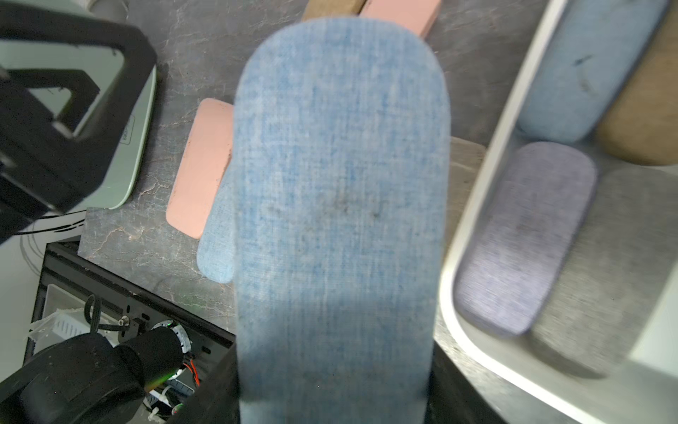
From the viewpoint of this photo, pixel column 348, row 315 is 66 millimetres away.
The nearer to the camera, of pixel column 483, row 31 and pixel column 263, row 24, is pixel column 483, row 31.
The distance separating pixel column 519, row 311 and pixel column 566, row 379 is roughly 50 millimetres.
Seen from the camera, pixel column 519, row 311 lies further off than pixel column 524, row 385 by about 30 millimetres.
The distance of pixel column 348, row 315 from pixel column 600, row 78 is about 269 millimetres.
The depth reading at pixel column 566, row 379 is 178 millimetres.
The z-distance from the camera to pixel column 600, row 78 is 186 millimetres.
